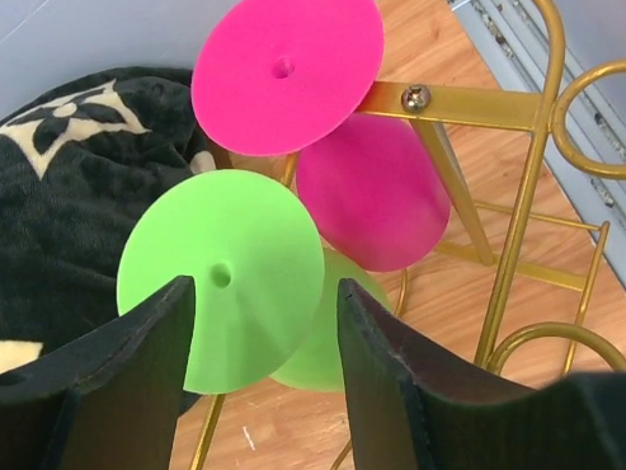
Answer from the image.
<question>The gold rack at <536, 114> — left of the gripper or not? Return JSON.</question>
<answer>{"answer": false}</answer>
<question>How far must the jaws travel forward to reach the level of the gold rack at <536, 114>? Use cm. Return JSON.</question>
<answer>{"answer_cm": 3.5}</answer>
